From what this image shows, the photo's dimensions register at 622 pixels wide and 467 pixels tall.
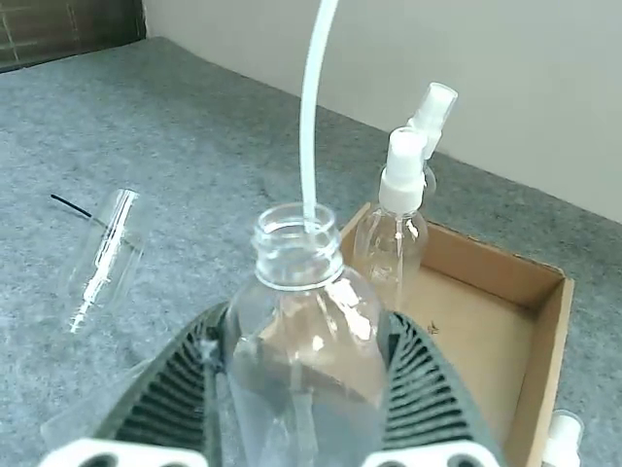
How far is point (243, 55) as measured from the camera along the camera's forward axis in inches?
23.64

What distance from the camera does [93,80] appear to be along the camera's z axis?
0.56m

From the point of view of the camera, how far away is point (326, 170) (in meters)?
0.45

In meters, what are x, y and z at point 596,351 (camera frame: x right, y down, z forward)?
(0.187, 0.080, 0.301)

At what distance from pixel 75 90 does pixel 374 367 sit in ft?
1.88

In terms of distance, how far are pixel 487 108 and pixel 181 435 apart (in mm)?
435

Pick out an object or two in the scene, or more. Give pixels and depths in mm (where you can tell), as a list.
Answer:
- tube [308,107]
- open bottle [301,375]: 106 mm

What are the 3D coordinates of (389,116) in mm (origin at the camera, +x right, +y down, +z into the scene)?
(78, -137, 510)

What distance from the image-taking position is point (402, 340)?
10.8 cm

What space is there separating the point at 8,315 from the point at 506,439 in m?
0.32

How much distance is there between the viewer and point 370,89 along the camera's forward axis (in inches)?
19.96

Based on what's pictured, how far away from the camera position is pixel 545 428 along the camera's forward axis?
21.4cm

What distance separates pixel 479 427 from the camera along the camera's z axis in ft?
0.27

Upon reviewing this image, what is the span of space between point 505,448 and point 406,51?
1.237 feet

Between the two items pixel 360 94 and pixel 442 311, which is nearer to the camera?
pixel 442 311

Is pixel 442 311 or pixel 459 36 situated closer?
pixel 442 311

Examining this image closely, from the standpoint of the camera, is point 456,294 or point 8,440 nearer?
point 8,440

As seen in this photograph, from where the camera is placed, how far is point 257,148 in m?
0.47
